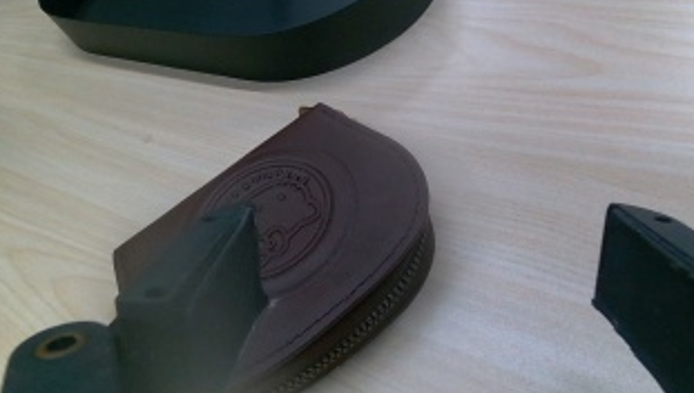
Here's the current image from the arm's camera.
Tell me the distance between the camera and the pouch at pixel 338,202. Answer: 16.3 centimetres.
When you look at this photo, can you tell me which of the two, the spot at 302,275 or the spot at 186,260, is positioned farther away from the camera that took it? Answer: The spot at 302,275.
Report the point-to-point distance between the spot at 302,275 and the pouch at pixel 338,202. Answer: 2.8 centimetres.
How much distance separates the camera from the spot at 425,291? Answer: 16.3 centimetres.
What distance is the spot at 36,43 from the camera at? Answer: 37.9 centimetres.
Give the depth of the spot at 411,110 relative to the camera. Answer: 21.4 centimetres.
